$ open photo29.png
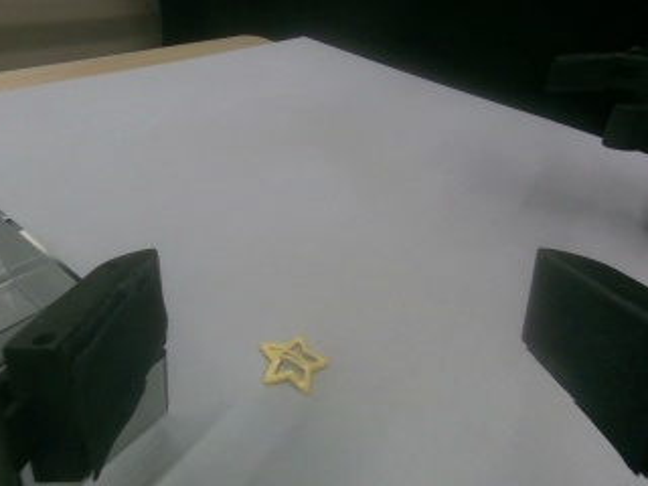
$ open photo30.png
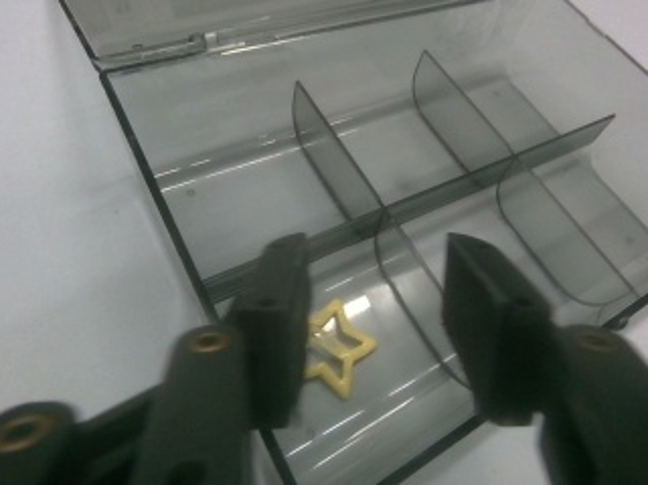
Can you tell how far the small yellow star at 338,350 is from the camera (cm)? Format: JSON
{"result_cm": 13.7}

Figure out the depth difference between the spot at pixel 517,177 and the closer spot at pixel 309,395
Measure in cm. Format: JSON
{"result_cm": 2.8}

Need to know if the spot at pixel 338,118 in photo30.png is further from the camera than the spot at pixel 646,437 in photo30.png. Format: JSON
{"result": true}

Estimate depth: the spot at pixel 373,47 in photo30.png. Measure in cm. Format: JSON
{"result_cm": 20.5}

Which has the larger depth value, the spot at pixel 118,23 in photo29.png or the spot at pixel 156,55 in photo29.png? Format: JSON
{"result": "spot at pixel 118,23 in photo29.png"}

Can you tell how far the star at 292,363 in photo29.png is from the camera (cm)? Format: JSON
{"result_cm": 19.3}

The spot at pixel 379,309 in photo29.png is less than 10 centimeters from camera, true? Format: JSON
{"result": false}

